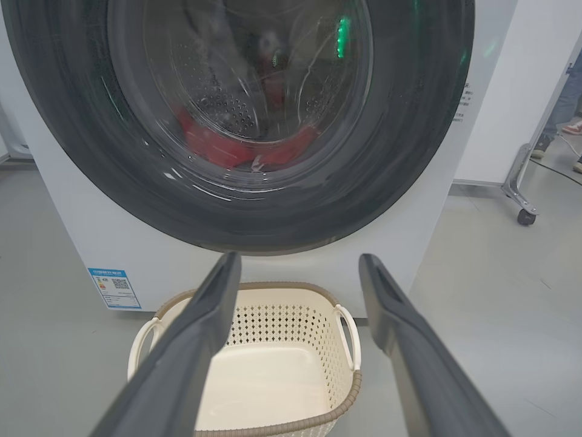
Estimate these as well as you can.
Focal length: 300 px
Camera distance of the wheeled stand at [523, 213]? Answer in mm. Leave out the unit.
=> 954
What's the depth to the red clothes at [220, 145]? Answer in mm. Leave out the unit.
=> 443
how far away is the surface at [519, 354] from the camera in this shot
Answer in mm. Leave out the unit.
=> 552
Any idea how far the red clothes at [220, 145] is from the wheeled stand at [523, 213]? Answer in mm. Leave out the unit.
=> 1034
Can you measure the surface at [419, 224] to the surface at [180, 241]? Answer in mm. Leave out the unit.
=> 373
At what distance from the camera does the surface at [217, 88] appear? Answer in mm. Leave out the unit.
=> 410
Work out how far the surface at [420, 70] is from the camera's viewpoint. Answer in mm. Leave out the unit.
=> 296
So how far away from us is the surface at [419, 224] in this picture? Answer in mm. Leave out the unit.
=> 443
